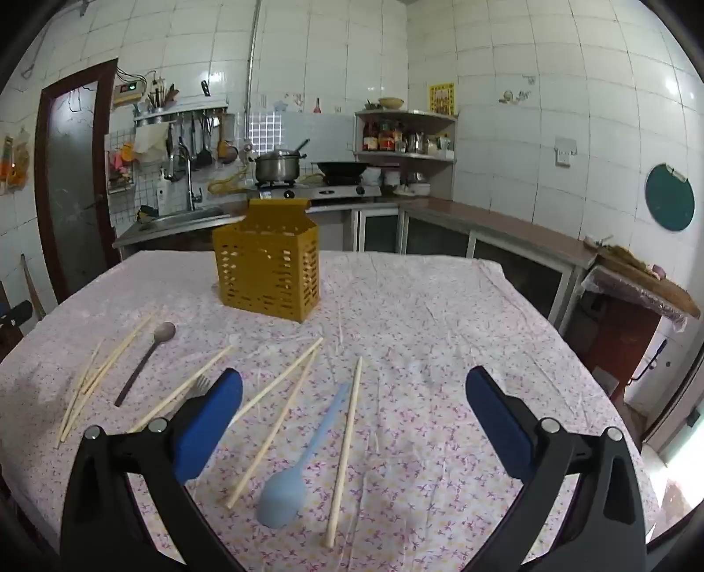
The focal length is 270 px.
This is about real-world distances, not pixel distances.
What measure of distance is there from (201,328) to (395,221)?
1423 mm

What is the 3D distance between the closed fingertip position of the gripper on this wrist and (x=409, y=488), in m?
0.143

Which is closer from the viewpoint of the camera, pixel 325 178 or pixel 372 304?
pixel 372 304

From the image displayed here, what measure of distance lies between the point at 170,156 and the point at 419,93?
193.5 cm

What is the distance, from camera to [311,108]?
1.574 m

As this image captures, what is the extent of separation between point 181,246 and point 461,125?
6.400ft

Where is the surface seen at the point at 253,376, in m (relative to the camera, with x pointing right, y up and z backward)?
(-0.115, -0.101, -0.290)

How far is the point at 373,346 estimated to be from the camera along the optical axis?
1.160 ft

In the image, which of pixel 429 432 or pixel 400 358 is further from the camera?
pixel 400 358

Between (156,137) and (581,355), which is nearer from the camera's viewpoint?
(156,137)

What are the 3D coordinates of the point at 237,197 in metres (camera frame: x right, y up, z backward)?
(-0.742, 0.594, -1.562)

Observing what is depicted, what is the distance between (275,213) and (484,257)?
1.061 meters

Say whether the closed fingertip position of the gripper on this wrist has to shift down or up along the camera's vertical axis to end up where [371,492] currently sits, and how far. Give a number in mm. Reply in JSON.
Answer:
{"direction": "down", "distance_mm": 127}

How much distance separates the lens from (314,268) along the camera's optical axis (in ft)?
1.397

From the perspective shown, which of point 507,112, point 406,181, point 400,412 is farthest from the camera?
point 406,181

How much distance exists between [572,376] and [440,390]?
205mm

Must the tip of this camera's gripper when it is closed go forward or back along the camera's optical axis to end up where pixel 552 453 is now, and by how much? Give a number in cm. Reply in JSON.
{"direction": "back", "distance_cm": 8.1}

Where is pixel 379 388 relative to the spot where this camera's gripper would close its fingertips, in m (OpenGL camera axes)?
(0.028, -0.073, -0.156)

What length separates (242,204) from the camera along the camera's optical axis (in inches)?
56.09

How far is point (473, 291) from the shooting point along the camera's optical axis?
505 mm

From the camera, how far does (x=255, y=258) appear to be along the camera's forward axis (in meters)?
0.377

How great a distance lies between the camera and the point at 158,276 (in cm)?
51.5

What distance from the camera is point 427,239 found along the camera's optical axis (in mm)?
1510

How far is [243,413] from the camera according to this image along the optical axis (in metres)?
0.242

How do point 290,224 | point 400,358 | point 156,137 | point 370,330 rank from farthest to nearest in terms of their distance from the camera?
point 156,137 > point 290,224 > point 370,330 > point 400,358

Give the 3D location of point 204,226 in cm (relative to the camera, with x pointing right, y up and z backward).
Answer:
(-64.3, 27.3, -103.2)

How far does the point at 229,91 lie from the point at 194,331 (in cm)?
167.4
